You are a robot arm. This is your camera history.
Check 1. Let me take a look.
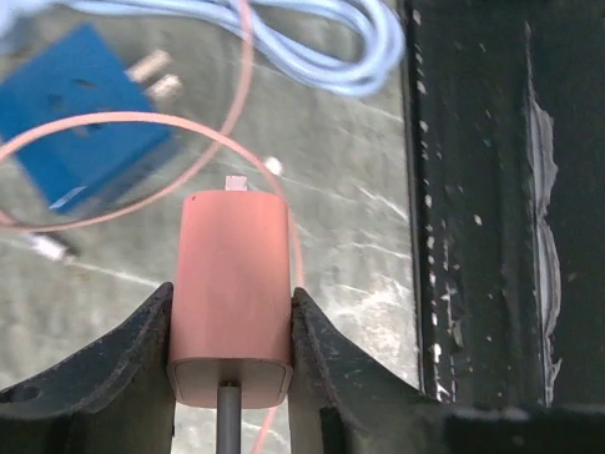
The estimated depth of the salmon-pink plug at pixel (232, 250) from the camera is 4.7 inches.
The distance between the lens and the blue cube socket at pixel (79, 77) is 8.4 inches.
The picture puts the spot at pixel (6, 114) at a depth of 8.2 inches.
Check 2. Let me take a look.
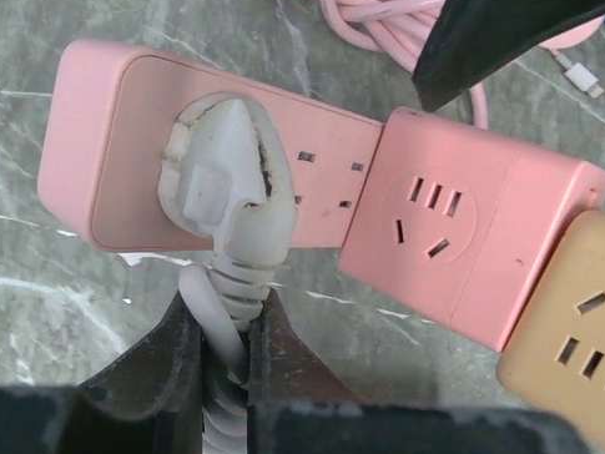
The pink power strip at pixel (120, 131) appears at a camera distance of 4.1 inches.
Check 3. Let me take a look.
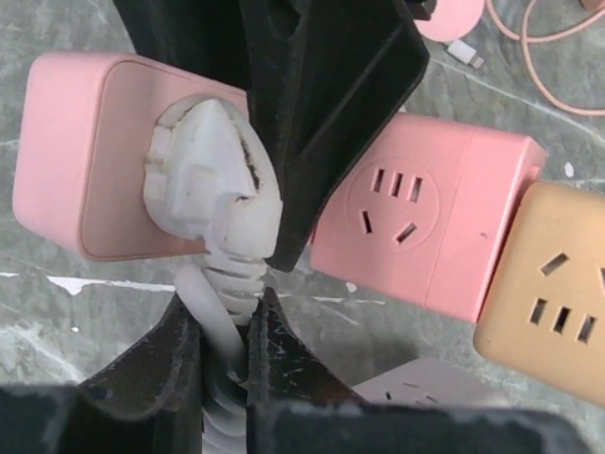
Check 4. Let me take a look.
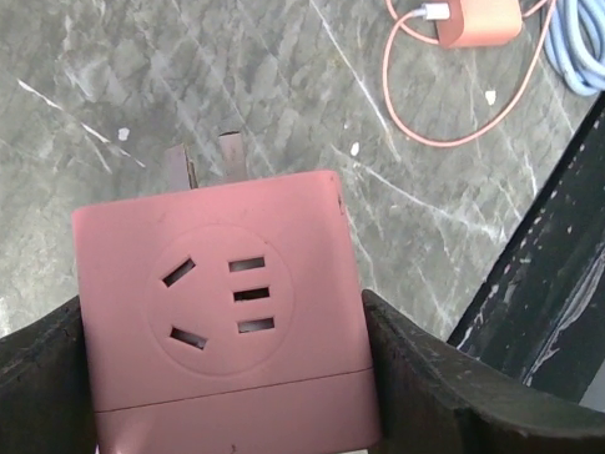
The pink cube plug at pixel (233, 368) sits 4.3 inches from the camera.
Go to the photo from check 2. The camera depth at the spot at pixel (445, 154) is 6.5 inches.
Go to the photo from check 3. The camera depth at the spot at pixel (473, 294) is 6.4 inches.
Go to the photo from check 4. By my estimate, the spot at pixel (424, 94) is 14.2 inches from the camera.
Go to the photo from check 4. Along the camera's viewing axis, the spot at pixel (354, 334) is 4.5 inches out.
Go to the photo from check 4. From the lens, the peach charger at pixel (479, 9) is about 13.1 inches away.
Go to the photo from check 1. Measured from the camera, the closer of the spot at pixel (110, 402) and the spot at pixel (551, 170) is the spot at pixel (110, 402).
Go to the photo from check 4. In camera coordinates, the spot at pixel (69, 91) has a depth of 11.4 inches.
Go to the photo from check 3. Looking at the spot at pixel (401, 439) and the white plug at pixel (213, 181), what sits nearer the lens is the spot at pixel (401, 439).
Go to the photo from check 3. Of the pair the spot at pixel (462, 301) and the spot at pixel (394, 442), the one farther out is the spot at pixel (462, 301).
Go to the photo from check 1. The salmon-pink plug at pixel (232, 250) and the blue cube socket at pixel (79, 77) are 5.4 inches apart.
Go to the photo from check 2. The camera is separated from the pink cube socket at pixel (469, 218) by 6.3 inches.
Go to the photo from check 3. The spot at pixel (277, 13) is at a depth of 4.8 inches.
